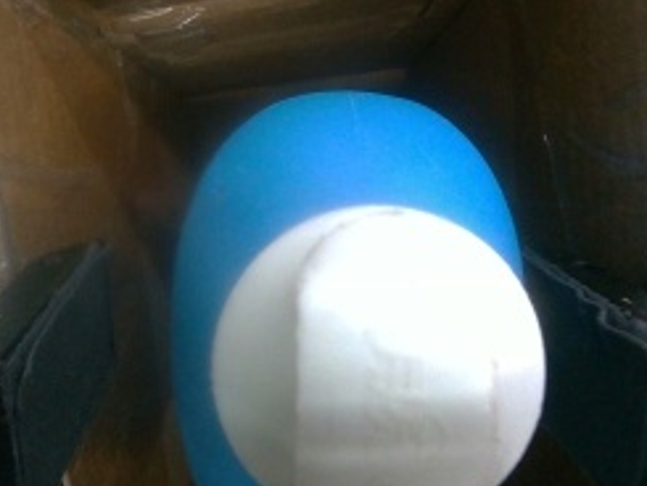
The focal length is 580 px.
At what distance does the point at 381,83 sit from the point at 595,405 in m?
0.174

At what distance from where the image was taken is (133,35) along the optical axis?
0.463 feet

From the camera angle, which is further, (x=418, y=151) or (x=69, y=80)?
(x=69, y=80)

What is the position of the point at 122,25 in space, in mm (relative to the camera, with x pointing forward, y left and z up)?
(135, 49, 54)

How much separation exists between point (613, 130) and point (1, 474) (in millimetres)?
98

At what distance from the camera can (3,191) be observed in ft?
0.272

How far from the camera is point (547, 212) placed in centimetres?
11.5

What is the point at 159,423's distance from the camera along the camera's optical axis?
0.141m

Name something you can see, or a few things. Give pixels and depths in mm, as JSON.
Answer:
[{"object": "open cardboard box", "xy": [75, 80], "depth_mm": 115}]

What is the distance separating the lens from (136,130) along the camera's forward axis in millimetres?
151

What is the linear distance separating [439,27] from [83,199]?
0.117 meters

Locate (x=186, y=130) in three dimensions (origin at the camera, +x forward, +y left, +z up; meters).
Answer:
(0.210, 0.052, 0.042)

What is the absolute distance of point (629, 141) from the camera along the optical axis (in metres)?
0.091

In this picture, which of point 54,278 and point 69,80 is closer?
point 54,278

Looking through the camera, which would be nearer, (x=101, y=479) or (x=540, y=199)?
(x=101, y=479)

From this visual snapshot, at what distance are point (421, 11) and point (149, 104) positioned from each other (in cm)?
8.2

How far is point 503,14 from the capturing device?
13.2cm

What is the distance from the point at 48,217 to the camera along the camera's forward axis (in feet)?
0.310
